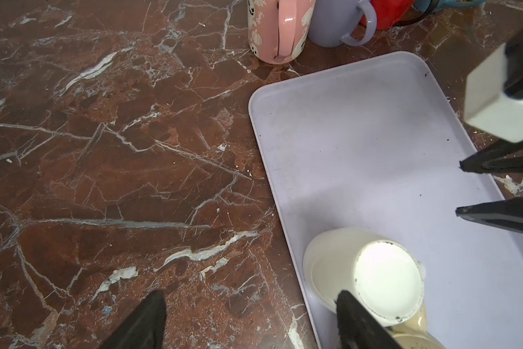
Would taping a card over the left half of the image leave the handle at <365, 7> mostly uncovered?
Yes
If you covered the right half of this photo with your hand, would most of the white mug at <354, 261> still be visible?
No
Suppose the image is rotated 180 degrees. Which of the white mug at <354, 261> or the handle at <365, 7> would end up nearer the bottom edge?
The handle
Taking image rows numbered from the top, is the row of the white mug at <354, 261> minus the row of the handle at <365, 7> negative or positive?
Positive
